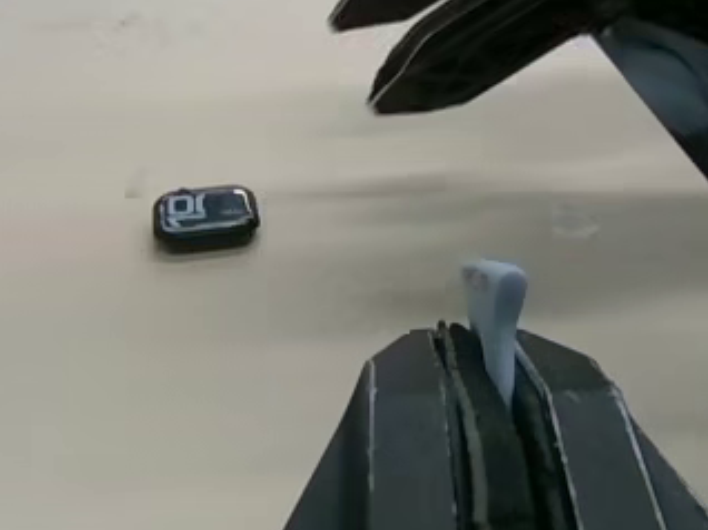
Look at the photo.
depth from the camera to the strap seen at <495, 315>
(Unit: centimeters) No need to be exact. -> 8 cm.
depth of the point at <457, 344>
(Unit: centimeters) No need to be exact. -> 8 cm.
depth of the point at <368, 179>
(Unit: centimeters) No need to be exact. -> 38 cm.
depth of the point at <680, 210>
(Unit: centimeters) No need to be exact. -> 35 cm.
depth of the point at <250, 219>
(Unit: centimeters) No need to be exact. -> 34 cm.
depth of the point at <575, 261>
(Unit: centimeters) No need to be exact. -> 32 cm.
